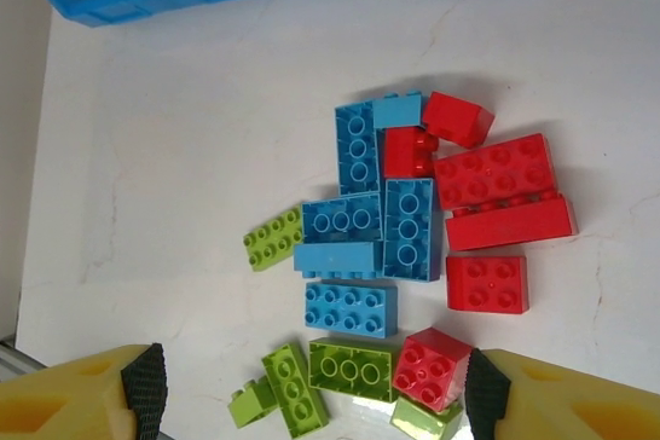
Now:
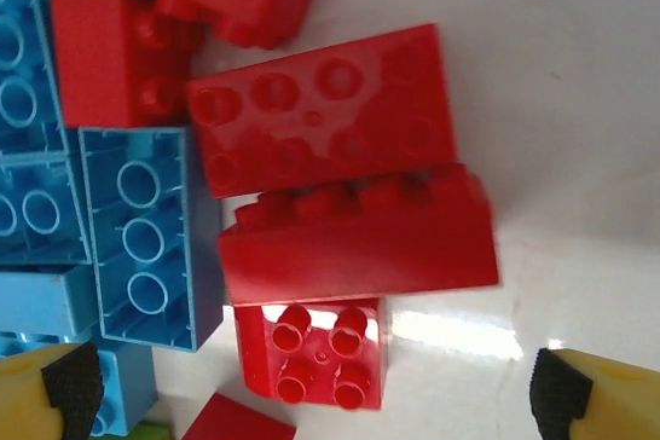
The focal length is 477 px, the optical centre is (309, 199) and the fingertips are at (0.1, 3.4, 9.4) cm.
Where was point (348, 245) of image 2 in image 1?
[502, 219]
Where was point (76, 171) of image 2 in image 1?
[382, 198]
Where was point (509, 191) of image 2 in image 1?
[586, 208]
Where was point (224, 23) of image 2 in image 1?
[453, 136]
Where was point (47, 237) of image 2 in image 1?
[362, 230]
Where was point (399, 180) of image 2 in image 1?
[526, 196]
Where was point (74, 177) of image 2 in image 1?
[380, 201]
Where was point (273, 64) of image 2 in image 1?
[472, 152]
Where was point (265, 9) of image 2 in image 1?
[470, 130]
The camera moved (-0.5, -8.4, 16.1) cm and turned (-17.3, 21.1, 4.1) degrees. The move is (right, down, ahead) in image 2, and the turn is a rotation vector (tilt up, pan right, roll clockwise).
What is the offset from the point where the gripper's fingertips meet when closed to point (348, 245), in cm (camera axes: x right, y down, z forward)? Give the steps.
Match in image 1: (502, 219)
Lens distortion: small
Without the rotation = (502, 219) rotated by (17.3, -21.1, -4.1) degrees = (315, 67)
Parallax in y = 67 - 245 = -178 px
Pixels from centre = 67 - 199 = -132 px
Depth = (focal length * move down - pixels from centre * move ahead) / parallax = (477 * (-8.4) - (-132) * 16.1) / (-178) = (-4006.8 - (-2125.2)) / (-178) = -1881.6 / (-178) = 10.6 cm
Right of the camera = (x - centre x) * depth / focal length = (348 - 309) * 10.6 / 477 = 0.9 cm
Down from the camera = (y - centre y) * depth / focal length = (245 - 199) * 10.6 / 477 = 1.0 cm
Offset = (right, down, depth) - fingertips = (0.9, 1.0, 10.6) - (0.1, 3.4, 9.4) = (0.8, -2.4, 1.2) cm
Is that point where the fingertips would close? no
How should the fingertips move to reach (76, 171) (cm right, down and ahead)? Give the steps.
Match in image 1: (382, 198)
Lens distortion: small
Without the rotation = (382, 198) rotated by (17.3, -21.1, -4.1) degrees = (196, 48)
Parallax in y = 48 - 171 = -123 px
Pixels from centre = 48 - 199 = -151 px
Depth = (focal length * move down - pixels from centre * move ahead) / parallax = (477 * (-8.4) - (-151) * 16.1) / (-123) = (-4006.8 - (-2431.1)) / (-123) = -1575.7 / (-123) = 12.8 cm
Right of the camera = (x - centre x) * depth / focal length = (76 - 309) * 12.8 / 477 = -6.3 cm
Down from the camera = (y - centre y) * depth / focal length = (171 - 199) * 12.8 / 477 = -0.8 cm
Offset = (right, down, depth) - fingertips = (-6.3, -0.8, 12.8) - (0.1, 3.4, 9.4) = (-6.4, -4.2, 3.4) cm
Is that point where the fingertips would close? no
